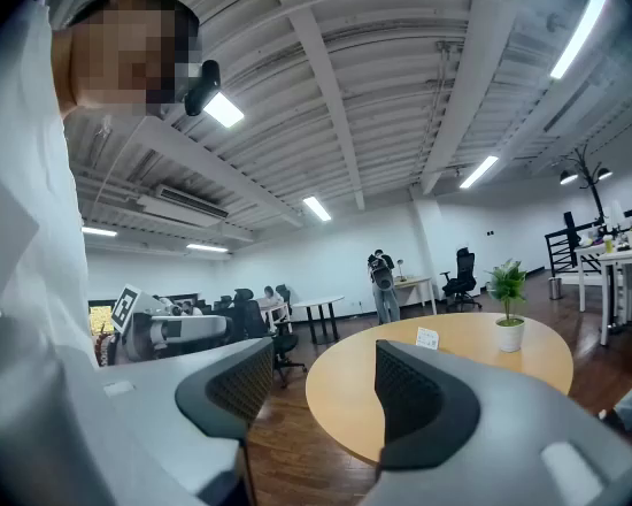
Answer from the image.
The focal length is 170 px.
the depth at the surface at (x=356, y=384)? -> 0.51 metres.
How far away from the viewer does the surface at (x=252, y=248) sit? -> 5.53 metres.
What's the camera's distance to the surface at (x=359, y=223)? -> 4.55 metres.
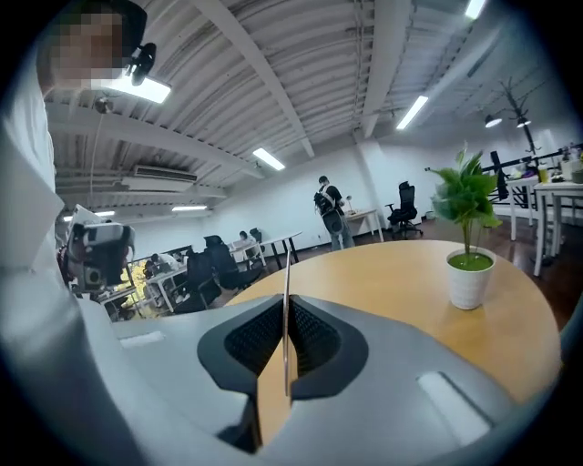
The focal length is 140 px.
the depth at the surface at (x=352, y=294)? -> 0.40 metres.
How far away from the viewer does the surface at (x=342, y=247) sit? -> 2.76 metres.
What's the camera's distance to the surface at (x=371, y=206)? -> 3.65 metres.
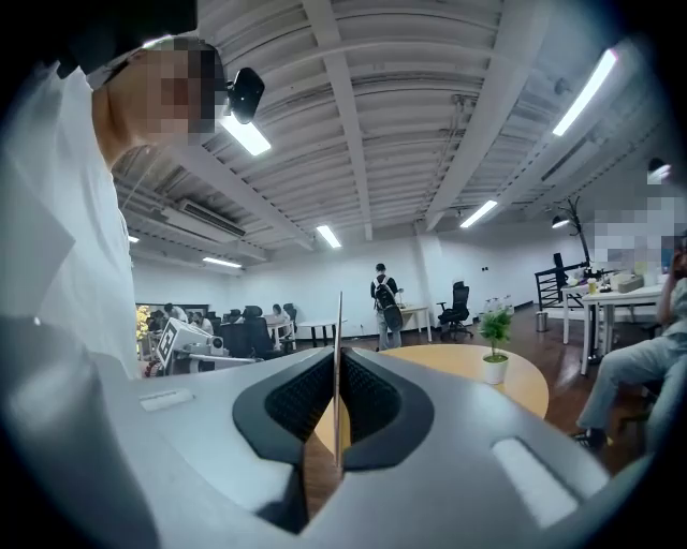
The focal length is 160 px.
the depth at the surface at (x=304, y=260)? -> 5.03 metres.
How far away from the viewer does the surface at (x=265, y=306) sit? -> 4.99 metres.
What's the camera's distance to the surface at (x=240, y=174)? -> 1.99 metres.
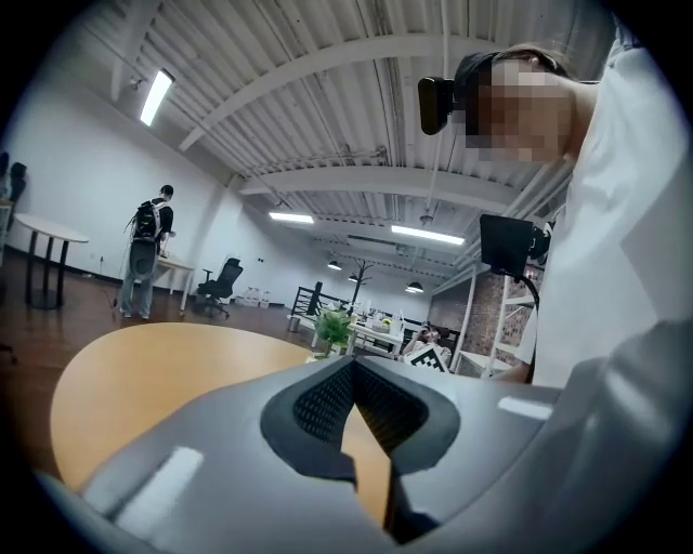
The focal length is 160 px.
the depth at the surface at (x=442, y=295)? -> 4.67 metres.
How far away from the viewer does the surface at (x=312, y=127) sit? -> 1.73 metres.
What's the camera's distance to the surface at (x=230, y=331)? -> 0.78 metres.
